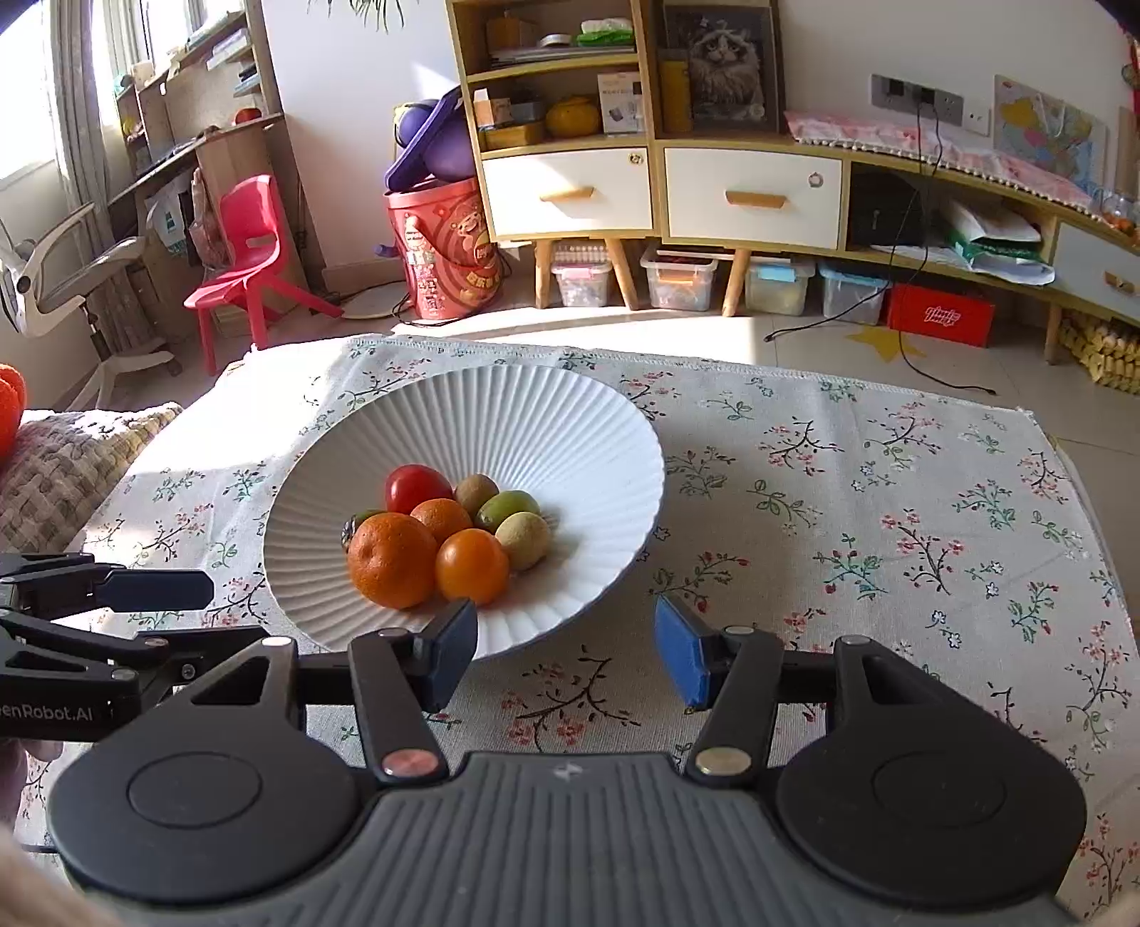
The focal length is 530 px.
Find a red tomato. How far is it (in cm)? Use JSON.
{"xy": [410, 484], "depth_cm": 27.0}
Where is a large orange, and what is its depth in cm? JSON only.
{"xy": [393, 548], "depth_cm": 21.2}
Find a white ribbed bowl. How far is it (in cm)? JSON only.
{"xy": [552, 433], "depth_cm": 30.4}
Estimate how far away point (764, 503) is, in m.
0.283
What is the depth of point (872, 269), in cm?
96.1
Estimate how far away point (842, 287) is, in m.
1.011
